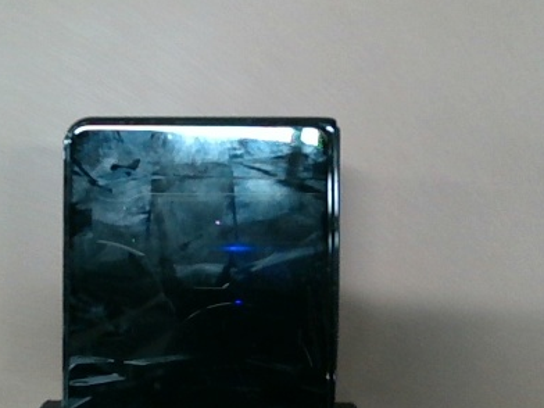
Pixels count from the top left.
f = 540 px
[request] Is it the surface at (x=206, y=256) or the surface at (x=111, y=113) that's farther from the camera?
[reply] The surface at (x=111, y=113)
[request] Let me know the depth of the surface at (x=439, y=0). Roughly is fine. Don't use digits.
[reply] Nineteen centimetres
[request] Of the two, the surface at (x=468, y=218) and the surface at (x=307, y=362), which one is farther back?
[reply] The surface at (x=468, y=218)
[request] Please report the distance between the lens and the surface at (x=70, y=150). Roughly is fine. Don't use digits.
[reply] Fourteen centimetres
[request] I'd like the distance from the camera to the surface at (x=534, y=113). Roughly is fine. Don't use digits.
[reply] Nineteen centimetres
